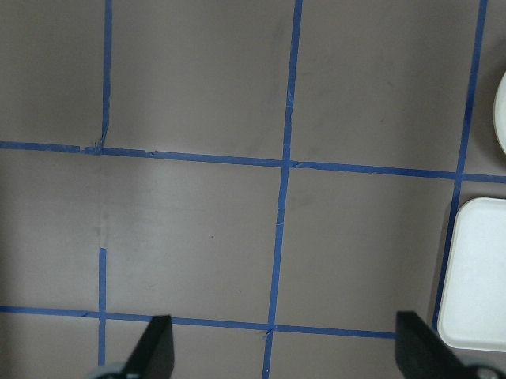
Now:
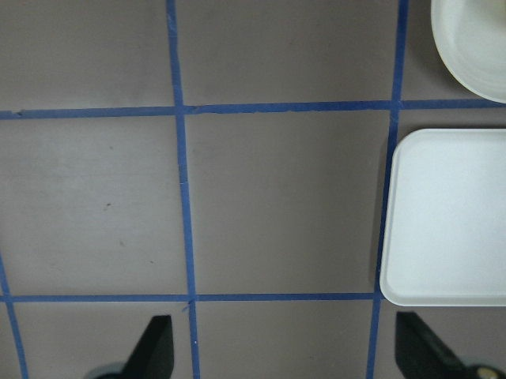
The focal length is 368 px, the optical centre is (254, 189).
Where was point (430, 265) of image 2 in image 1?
[480, 314]
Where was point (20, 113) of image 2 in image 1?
[152, 153]
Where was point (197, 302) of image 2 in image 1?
[274, 332]
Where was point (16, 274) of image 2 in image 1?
[115, 292]
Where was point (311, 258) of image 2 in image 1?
[379, 299]
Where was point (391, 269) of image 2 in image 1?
[447, 315]
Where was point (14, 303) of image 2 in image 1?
[107, 320]
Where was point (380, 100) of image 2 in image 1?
[447, 171]
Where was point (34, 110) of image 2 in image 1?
[165, 152]
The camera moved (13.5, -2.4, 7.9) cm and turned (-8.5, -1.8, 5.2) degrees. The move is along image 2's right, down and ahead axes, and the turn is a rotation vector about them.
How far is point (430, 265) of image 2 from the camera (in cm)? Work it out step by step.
Same point in image 1: (480, 314)
Lens distortion: small
With the camera's turn undone = (480, 314) rotated by (8.5, 1.8, -5.2) degrees = (496, 237)
Disparity in x = 496 - 430 = 66 px
Pixels from centre = 496 - 254 = 242 px
Depth = (focal length × move right - pixels from centre × move ahead) / disparity = (368 × 13.5 - 242 × 7.9) / 66 = (4968 - 1911.8) / 66 = 3056.2 / 66 = 46.3 cm
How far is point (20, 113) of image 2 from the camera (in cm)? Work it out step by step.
Same point in image 1: (152, 153)
Lens distortion: small
With the camera's turn undone = (152, 153) rotated by (8.5, 1.8, -5.2) degrees = (157, 106)
Disparity in x = 157 - 20 = 137 px
Pixels from centre = 157 - 254 = -97 px
Depth = (focal length × move right - pixels from centre × move ahead) / disparity = (368 × 13.5 - (-97) × 7.9) / 137 = (4968 - (-766.3)) / 137 = 5734.3 / 137 = 41.9 cm
